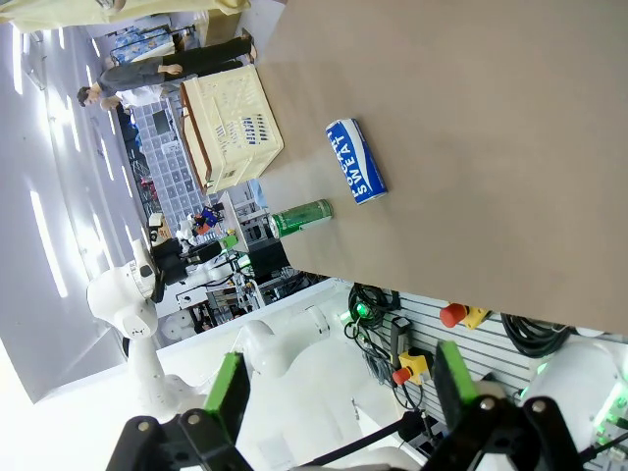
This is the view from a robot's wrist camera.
End to end, the blue can spans about 12.9 centimeters.
The blue can lies at roughly 51.3 centimeters from the camera.
